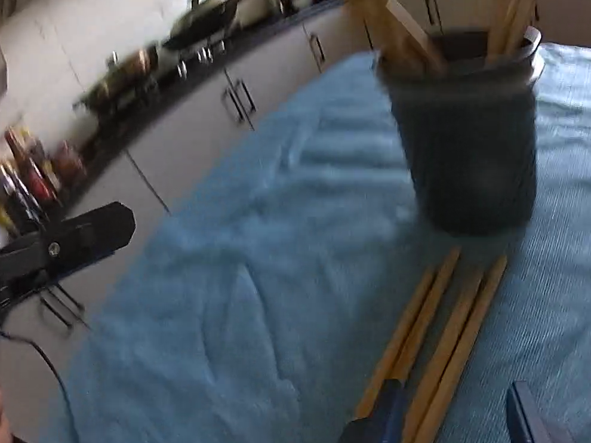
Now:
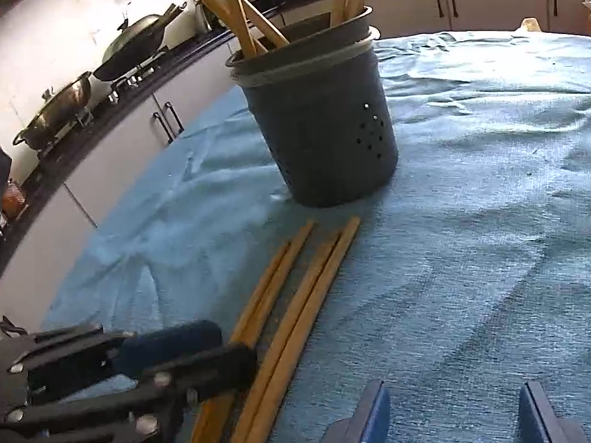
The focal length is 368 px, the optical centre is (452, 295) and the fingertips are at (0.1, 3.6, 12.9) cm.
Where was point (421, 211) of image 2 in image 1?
[567, 256]
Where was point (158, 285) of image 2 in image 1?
[261, 289]
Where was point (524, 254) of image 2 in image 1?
out of view
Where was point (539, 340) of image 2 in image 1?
out of view
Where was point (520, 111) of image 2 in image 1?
out of view
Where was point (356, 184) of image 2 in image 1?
[501, 218]
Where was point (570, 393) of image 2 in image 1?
out of view
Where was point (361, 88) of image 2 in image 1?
[521, 123]
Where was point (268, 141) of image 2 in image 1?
[411, 158]
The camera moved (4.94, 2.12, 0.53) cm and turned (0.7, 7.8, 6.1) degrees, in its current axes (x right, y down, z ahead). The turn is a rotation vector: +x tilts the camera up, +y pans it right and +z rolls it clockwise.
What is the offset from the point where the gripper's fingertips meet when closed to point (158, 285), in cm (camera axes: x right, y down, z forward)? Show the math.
In image 1: (261, 289)
Lens distortion: too large to triangulate
Depth ~ 18.9 cm
Right of the camera ~ -19.8 cm
Down from the camera ~ -0.7 cm
From the fingertips = (right, down, depth) - fingertips = (-19.8, -0.7, 18.9) - (0.1, 3.6, 12.9) = (-19.9, -4.3, 6.0) cm
Would the fingertips close on that exact spot? no
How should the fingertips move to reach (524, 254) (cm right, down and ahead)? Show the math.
In image 1: out of view, so can't triangulate
Depth ~ 16.5 cm
Right of the camera = (x - centre x) * depth / focal length = (524 - 452) * 16.5 / 368 = 3.2 cm
Down from the camera = (y - centre y) * depth / focal length = (254 - 295) * 16.5 / 368 = -1.8 cm
From the fingertips = (right, down, depth) - fingertips = (3.2, -1.8, 16.5) - (0.1, 3.6, 12.9) = (3.1, -5.4, 3.6) cm
Would the fingertips close on that exact spot? no
